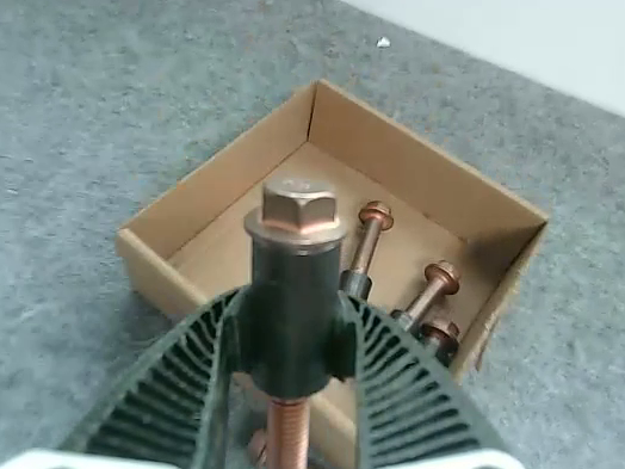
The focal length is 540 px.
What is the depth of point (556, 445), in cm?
25.4
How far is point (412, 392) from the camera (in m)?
0.09
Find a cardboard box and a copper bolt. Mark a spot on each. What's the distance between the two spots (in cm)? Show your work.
Cardboard box: at (184, 247), depth ≈ 29.0 cm
Copper bolt: at (375, 216), depth ≈ 30.4 cm
Gap in the image plane ≈ 10.6 cm
Depth gap = 30.4 - 29.0 = 1.4 cm
Straight-line distance = √(gap in the image plane² + depth gap²) = √(10.6² + 1.4²) = 10.7 cm
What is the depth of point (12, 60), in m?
0.37
